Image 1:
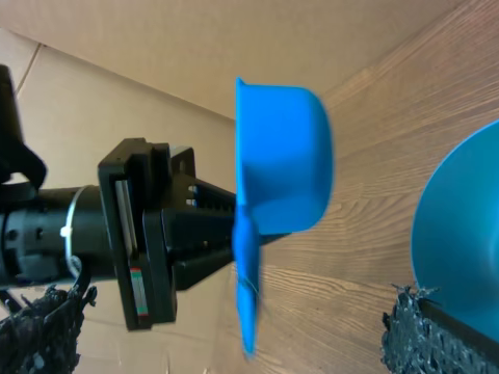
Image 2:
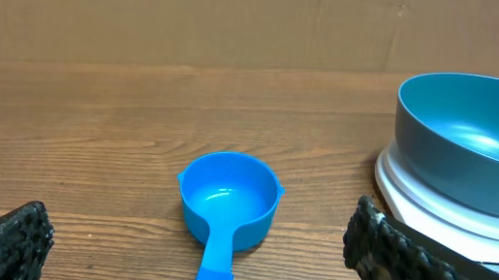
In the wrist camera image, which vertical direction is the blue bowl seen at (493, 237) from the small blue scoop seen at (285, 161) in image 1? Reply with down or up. down
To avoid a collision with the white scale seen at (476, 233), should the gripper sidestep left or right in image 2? left
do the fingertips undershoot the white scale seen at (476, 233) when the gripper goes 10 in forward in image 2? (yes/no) no
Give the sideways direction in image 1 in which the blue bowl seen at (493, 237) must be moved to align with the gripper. left
